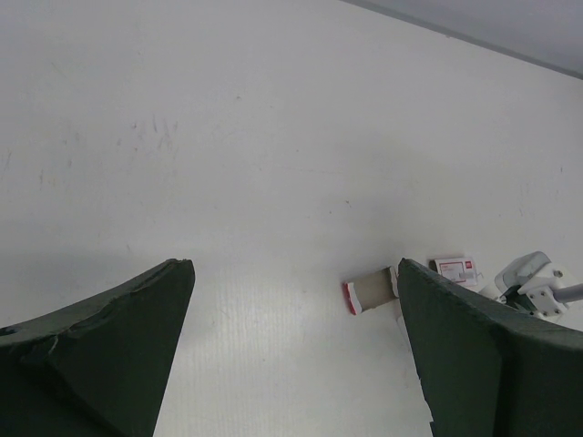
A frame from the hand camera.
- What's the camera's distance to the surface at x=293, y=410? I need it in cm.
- 36.5 cm
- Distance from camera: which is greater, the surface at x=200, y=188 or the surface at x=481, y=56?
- The surface at x=481, y=56
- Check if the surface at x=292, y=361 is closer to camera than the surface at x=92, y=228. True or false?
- False
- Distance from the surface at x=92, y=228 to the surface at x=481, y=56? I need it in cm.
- 63.2 cm
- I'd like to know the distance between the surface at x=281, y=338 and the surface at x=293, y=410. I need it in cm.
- 7.4 cm
